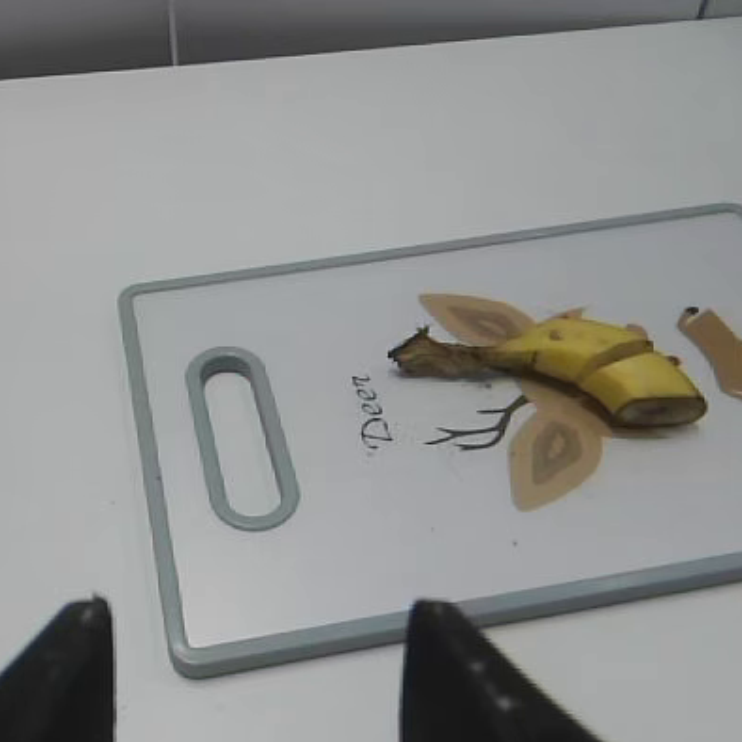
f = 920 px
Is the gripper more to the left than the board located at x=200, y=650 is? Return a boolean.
false
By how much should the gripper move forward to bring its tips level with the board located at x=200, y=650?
21 cm
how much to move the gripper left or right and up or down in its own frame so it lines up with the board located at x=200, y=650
left by 2 cm and down by 14 cm
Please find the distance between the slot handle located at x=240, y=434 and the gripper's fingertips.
32 cm
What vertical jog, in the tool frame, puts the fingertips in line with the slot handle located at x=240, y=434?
down by 9 cm
